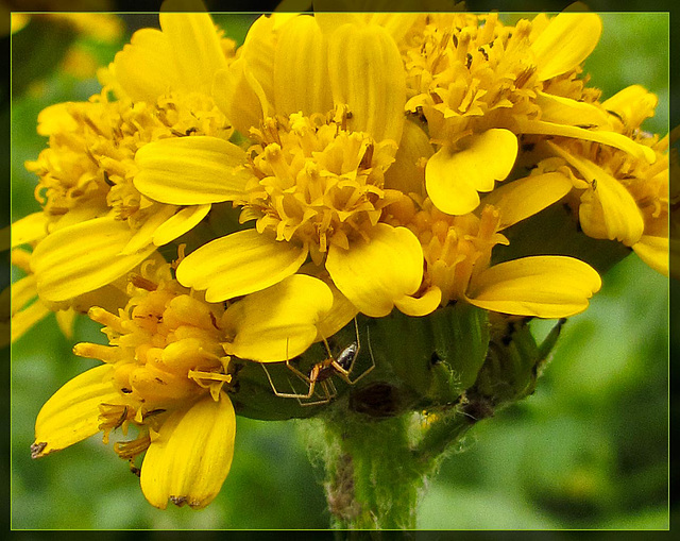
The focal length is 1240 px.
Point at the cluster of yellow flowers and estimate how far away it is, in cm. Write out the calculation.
Location: (310, 204)
Opposite edges: (18, 305), (645, 93)
Span in the image = sqrt((645 - 18)^2 + (305 - 93)^2) = 662 px
Physical span: about 4.3 cm
Depth = focal length * physical span / span in the image = 1240 * 4.3 / 662 = 8.1 cm
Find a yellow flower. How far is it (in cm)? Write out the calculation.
Location: (301, 167)
Opposite edges: (292, 273), (303, 16)
Span in the image = sqrt((303 - 292)^2 + (273 - 16)^2) = 257 px
Physical span: about 1.7 cm
Depth = focal length * physical span / span in the image = 1240 * 1.7 / 257 = 8.2 cm
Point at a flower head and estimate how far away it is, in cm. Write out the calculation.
Location: (153, 393)
Opposite edges: (145, 268), (164, 506)
Span in the image = sqrt((164 - 145)^2 + (506 - 268)^2) = 239 px
Physical span: about 1.6 cm
Depth = focal length * physical span / span in the image = 1240 * 1.6 / 239 = 8.3 cm
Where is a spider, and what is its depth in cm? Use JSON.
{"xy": [327, 372], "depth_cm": 8.3}
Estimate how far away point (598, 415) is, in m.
0.107
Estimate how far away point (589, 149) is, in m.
0.085
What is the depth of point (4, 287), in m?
0.106
